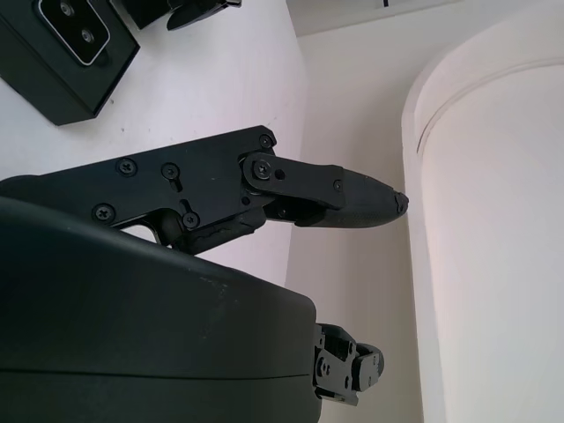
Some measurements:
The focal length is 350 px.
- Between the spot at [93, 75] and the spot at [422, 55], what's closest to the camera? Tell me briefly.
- The spot at [93, 75] is nearer.
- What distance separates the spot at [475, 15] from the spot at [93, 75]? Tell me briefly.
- It comes to 136.1cm.
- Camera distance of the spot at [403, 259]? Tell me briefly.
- Around 90.5cm.
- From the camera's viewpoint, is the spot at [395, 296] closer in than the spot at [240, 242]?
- No.
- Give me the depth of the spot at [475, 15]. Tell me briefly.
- 118.3cm.
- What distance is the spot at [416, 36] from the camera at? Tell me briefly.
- 123.1cm or so.
